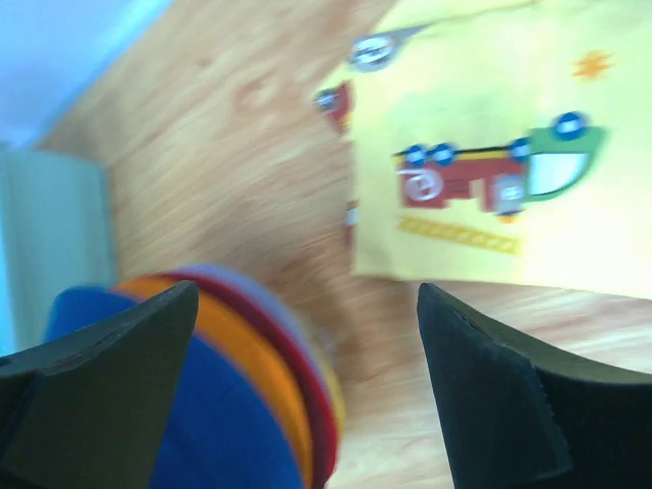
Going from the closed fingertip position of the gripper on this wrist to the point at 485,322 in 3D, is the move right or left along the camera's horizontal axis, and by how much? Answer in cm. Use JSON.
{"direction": "right", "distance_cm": 4.9}

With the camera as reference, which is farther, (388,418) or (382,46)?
(388,418)

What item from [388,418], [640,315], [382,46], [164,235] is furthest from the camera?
[164,235]

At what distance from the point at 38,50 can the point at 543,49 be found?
55.2cm

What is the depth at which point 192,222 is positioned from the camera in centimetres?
46.3

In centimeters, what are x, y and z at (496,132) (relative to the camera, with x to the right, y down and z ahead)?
(12.5, -7.8, 28.4)

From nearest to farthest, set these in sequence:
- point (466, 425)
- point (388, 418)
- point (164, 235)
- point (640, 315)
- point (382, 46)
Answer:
point (466, 425) < point (640, 315) < point (382, 46) < point (388, 418) < point (164, 235)

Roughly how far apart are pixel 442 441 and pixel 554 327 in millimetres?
139

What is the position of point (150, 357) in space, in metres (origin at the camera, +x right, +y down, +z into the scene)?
(-0.049, 0.032, 0.111)

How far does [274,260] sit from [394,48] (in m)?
0.226

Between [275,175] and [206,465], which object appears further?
[275,175]

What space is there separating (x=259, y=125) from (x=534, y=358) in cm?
37.1

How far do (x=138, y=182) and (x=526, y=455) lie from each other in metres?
0.522

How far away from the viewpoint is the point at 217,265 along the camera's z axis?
44.9 centimetres

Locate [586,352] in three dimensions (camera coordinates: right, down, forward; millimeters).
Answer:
(191, 81, 284)

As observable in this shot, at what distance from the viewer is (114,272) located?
0.519 metres

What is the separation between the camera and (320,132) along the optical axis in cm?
37.2

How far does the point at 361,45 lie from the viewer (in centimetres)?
32.4

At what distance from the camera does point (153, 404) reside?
113mm

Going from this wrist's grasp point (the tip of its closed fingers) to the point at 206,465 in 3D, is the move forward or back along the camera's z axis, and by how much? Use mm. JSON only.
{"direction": "forward", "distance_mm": 70}

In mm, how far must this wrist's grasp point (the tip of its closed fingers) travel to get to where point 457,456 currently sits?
72

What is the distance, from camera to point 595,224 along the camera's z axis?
10.41 inches

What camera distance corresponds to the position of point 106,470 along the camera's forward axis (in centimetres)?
8.9

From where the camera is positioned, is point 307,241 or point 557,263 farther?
point 307,241

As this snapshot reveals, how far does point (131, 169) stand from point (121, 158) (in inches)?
0.95

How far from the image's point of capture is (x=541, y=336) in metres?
0.297

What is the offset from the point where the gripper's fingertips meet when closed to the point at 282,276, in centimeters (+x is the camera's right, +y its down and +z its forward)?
(-3.5, 1.6, 25.8)
